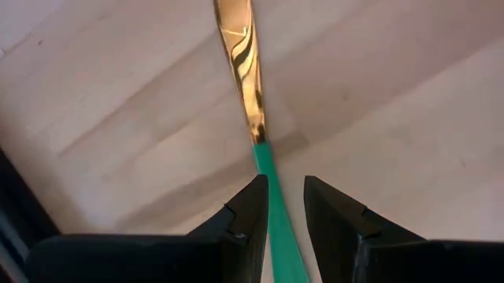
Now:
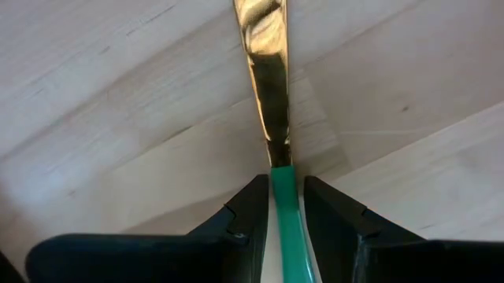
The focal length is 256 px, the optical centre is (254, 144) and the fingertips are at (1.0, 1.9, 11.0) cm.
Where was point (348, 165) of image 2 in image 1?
[308, 145]
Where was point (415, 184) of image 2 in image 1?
[357, 155]
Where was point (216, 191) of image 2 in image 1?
[210, 168]
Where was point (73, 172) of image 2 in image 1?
[106, 163]
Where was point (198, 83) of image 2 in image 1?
[196, 88]
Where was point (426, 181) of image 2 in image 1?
[365, 152]
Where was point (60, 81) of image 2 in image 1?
[97, 96]
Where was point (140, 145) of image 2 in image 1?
[153, 139]
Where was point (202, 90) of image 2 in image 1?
[198, 93]
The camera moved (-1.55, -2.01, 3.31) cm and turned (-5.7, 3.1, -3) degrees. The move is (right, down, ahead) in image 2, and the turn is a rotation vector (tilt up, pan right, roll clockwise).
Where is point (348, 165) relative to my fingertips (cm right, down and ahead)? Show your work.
Same point in image 1: (308, 145)
Lens distortion: small
With the camera's turn undone = (308, 145) rotated by (5.7, -3.1, 3) degrees = (294, 122)
Shift in x = 294 − 348 = -54 px
Pixels from centre = 294 − 254 = 40 px
Depth = (focal length × move right − pixels from centre × move ahead) / shift = (256 × (-1.55) − 40 × 3.31) / (-54) = (-396.8 − 132.4) / (-54) = -529.2 / (-54) = 9.8 cm
Right of the camera = (x − centre x) × depth / focal length = (348 − 254) × 9.8 / 256 = 3.6 cm
Down from the camera = (y − centre y) × depth / focal length = (165 − 144) × 9.8 / 256 = 0.8 cm
Offset = (right, down, depth) − fingertips = (3.6, 0.8, 9.8) − (1.0, 1.9, 11.0) = (2.6, -1.1, -1.2) cm
Between the fingers? maybe
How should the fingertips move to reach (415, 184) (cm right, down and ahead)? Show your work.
Same point in image 1: (357, 155)
Lens distortion: small
With the camera's turn undone = (357, 155) rotated by (5.7, -3.1, 3) degrees = (341, 134)
Shift in x = 341 − 415 = -74 px
Pixels from centre = 341 − 254 = 87 px
Depth = (focal length × move right − pixels from centre × move ahead) / shift = (256 × (-1.55) − 87 × 3.31) / (-74) = (-396.8 − 287.97) / (-74) = -684.77 / (-74) = 9.3 cm
Right of the camera = (x − centre x) × depth / focal length = (415 − 254) × 9.3 / 256 = 5.8 cm
Down from the camera = (y − centre y) × depth / focal length = (184 − 144) × 9.3 / 256 = 1.5 cm
Offset = (right, down, depth) − fingertips = (5.8, 1.5, 9.3) − (1.0, 1.9, 11.0) = (4.8, -0.4, -1.7) cm
Between the fingers? maybe
